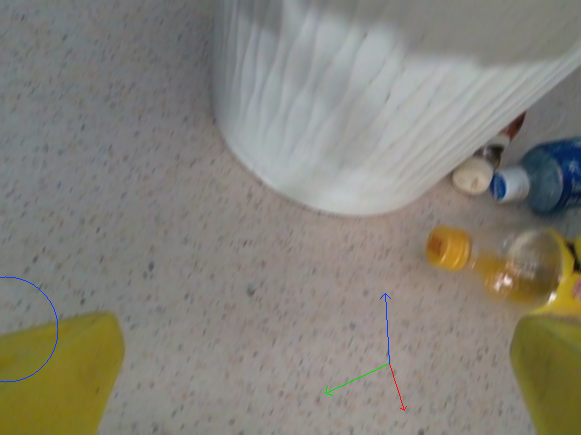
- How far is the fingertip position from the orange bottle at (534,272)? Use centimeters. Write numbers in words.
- twenty-two centimetres
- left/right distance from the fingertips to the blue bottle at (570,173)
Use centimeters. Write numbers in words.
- right: twenty-two centimetres
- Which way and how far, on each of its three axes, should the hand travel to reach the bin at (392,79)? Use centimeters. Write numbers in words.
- right: four centimetres, up: three centimetres, forward: twelve centimetres
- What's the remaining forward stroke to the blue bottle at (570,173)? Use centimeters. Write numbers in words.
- twenty-four centimetres
